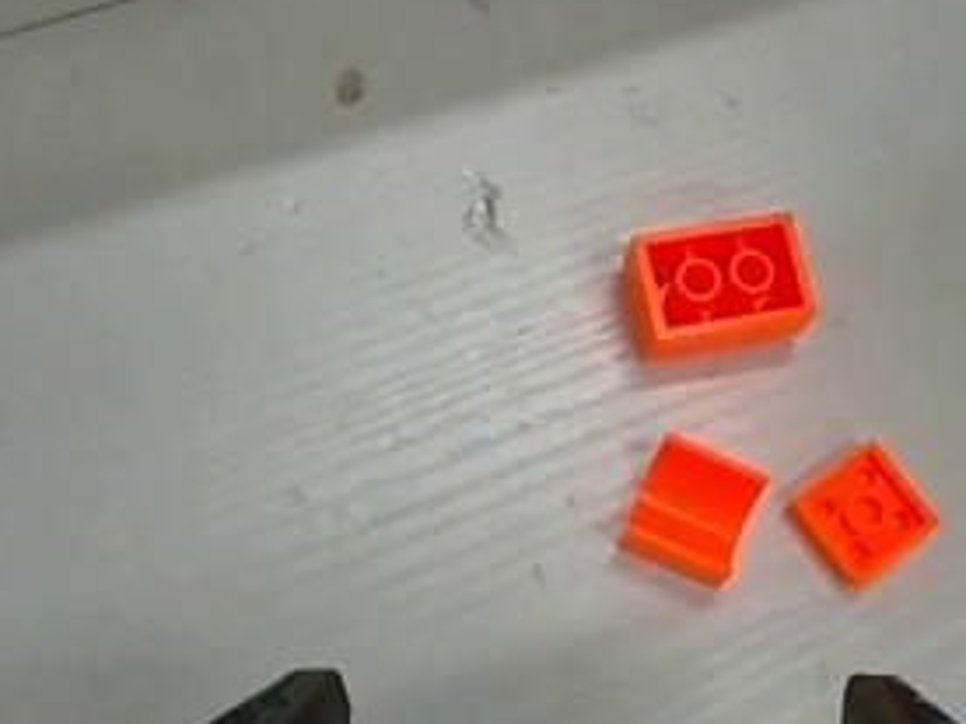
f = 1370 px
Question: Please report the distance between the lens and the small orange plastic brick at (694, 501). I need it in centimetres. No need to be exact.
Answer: Estimated at 19 centimetres.

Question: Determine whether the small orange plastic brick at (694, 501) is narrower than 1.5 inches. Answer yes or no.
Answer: Yes.

